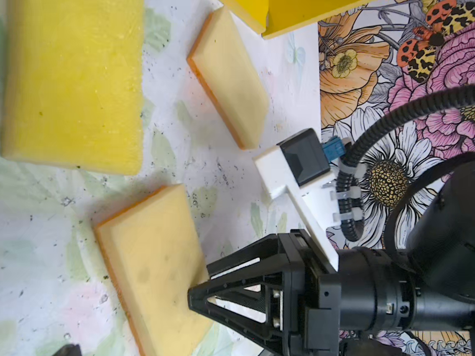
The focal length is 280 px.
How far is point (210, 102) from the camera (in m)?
0.276
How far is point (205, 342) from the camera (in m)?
0.262
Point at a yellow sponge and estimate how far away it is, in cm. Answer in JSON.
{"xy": [76, 2], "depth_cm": 14.5}
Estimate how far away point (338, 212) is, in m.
0.213
